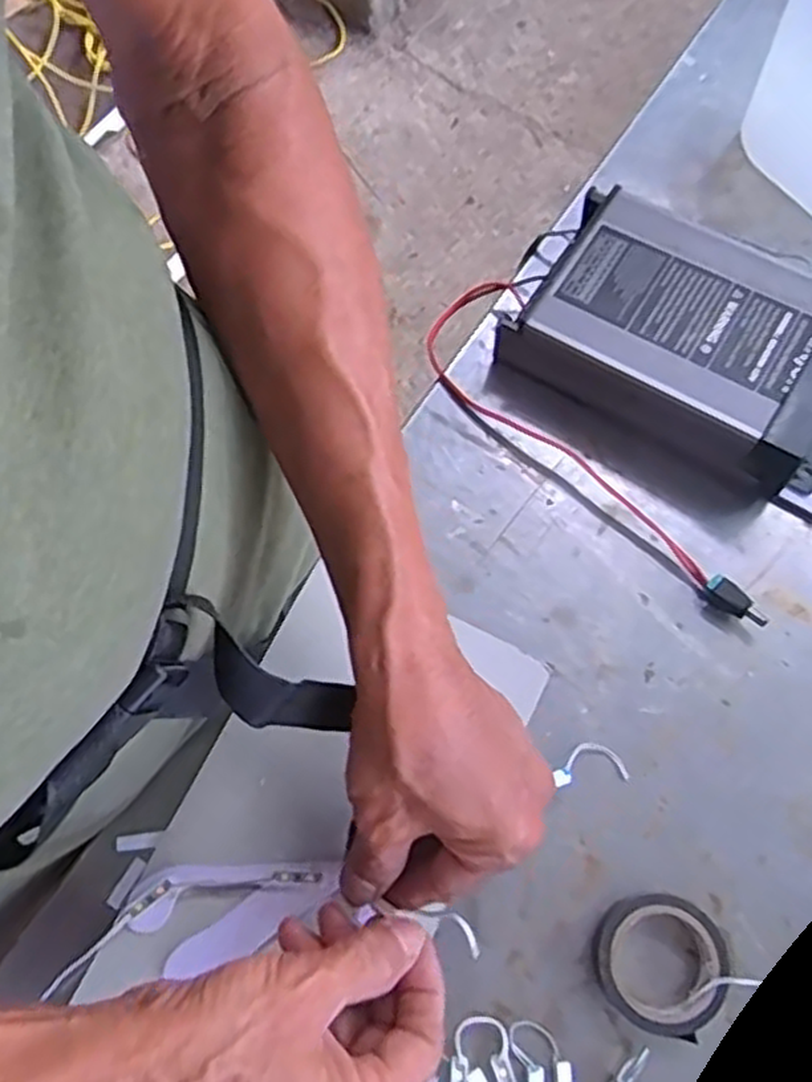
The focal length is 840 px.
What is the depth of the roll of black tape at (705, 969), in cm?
38.2
